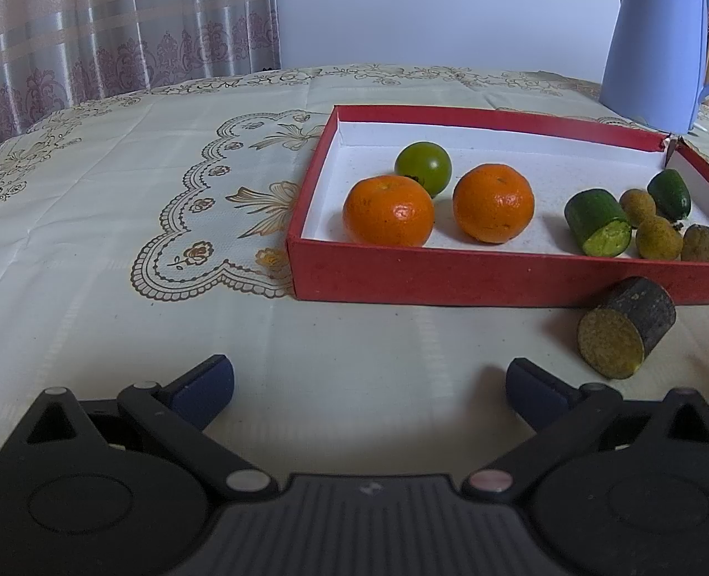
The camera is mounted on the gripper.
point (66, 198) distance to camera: 27.5 cm.
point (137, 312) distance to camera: 18.1 cm.
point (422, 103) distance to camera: 41.3 cm.
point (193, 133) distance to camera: 36.4 cm.
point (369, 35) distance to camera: 103.9 cm.
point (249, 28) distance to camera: 106.1 cm.
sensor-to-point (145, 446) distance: 7.9 cm.
